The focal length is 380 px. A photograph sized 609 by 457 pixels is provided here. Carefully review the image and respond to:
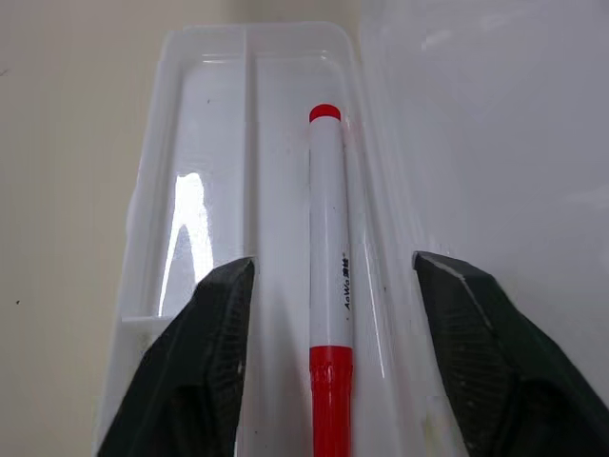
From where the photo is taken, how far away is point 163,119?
16.8 cm

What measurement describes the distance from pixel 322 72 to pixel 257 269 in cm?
10.4

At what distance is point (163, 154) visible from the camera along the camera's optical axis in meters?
0.160

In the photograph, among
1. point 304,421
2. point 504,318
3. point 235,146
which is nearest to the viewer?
point 504,318

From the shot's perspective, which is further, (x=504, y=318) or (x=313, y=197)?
(x=313, y=197)

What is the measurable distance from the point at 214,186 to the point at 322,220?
1.89 inches

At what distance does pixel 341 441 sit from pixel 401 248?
0.219 feet

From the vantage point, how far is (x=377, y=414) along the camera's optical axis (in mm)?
117

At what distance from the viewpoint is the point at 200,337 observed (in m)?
0.066

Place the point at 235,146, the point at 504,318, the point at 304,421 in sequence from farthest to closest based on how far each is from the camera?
the point at 235,146
the point at 304,421
the point at 504,318

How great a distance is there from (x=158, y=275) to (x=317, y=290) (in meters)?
0.058

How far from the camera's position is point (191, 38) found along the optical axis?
0.190m

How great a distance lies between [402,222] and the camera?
0.142 m

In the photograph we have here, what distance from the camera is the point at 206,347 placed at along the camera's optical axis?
0.211 feet

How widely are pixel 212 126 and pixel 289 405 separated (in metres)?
0.118

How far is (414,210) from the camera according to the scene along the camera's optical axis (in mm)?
143

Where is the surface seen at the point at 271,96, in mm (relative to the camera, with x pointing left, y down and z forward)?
(13, -62, 175)

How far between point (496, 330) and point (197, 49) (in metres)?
0.184

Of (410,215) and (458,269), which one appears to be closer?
(458,269)

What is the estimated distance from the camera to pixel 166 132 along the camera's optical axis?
0.540 ft

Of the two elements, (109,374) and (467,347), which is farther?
(109,374)

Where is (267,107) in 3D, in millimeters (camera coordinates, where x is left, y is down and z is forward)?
(15, -56, 172)

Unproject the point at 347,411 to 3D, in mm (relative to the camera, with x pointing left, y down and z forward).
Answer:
(-14, 55, 112)
